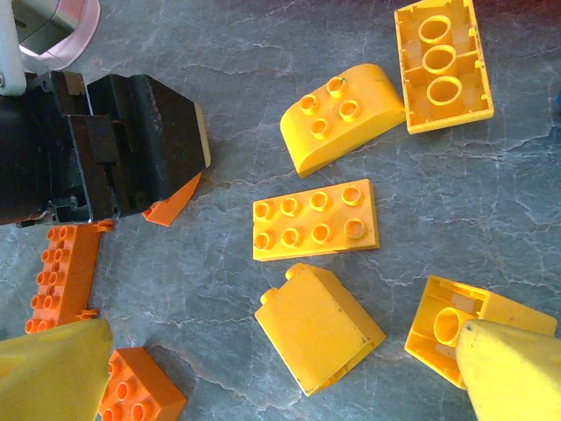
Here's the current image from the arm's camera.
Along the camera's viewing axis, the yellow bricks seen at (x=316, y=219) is 167 millimetres out.
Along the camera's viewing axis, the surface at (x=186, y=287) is 206 millimetres out.
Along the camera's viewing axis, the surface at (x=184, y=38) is 274 millimetres out.
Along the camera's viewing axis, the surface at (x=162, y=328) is 206 millimetres out.
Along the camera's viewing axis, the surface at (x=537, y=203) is 134 millimetres out.
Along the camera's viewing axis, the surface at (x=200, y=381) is 184 millimetres out.
